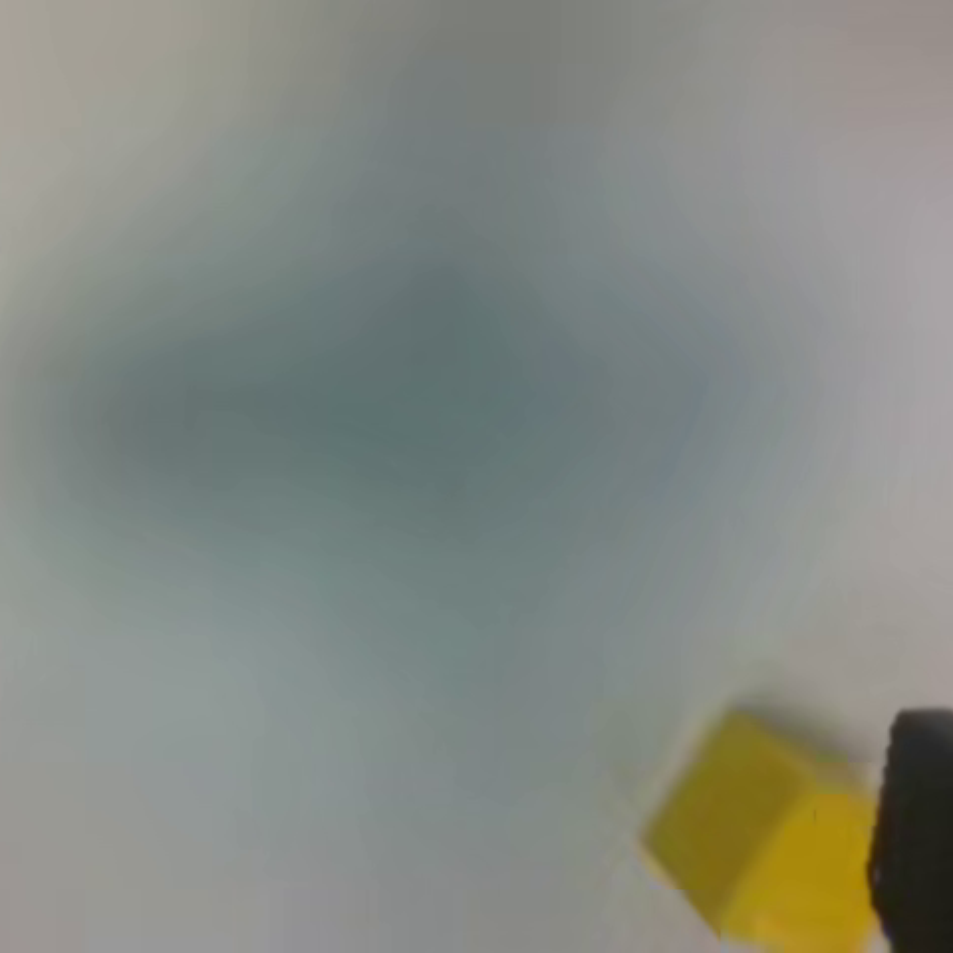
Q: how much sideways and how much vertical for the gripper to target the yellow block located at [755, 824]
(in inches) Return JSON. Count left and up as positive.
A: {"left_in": -3.8, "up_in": -4.4}
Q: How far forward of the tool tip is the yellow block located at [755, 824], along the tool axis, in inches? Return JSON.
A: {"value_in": 5.1}
